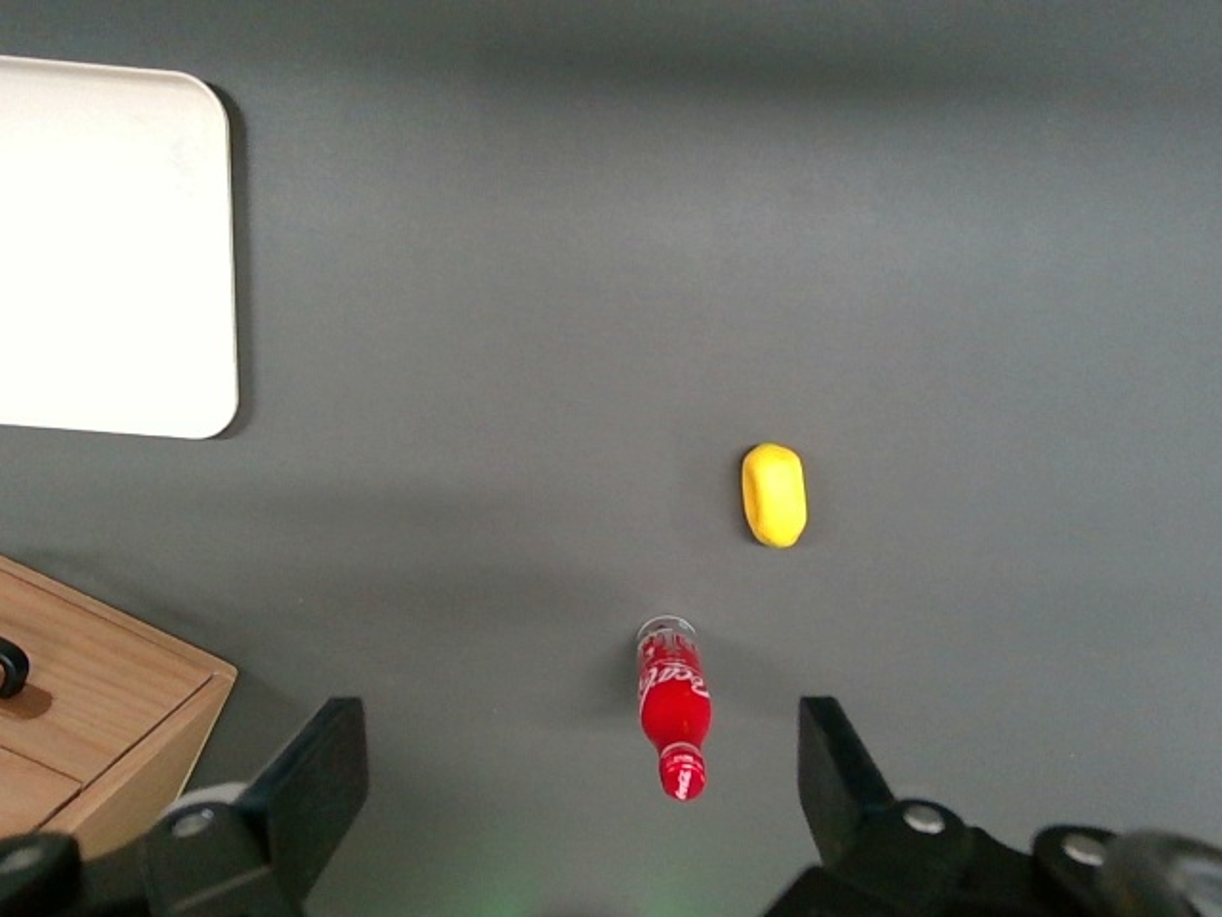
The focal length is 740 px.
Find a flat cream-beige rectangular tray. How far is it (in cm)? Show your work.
Pixel: (107, 251)
Opposite edges: (125, 67), (125, 432)
Apparent size = 432 - 67 = 365 px
Actual size ≈ 27.0 cm
Distance from the camera = focal length · actual size / apparent size = 740 · 27.0 / 365 = 54.7 cm
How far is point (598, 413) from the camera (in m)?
0.586
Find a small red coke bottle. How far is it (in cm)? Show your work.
Pixel: (673, 709)
Opposite edges: (638, 710), (711, 708)
Apparent size = √((711 - 638)² + (710 - 708)²) = 73 px
Actual size ≈ 5.0 cm
Distance from the camera = focal length · actual size / apparent size = 740 · 5.0 / 73 = 50.7 cm
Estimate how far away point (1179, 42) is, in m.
0.534
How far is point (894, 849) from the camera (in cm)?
9.0
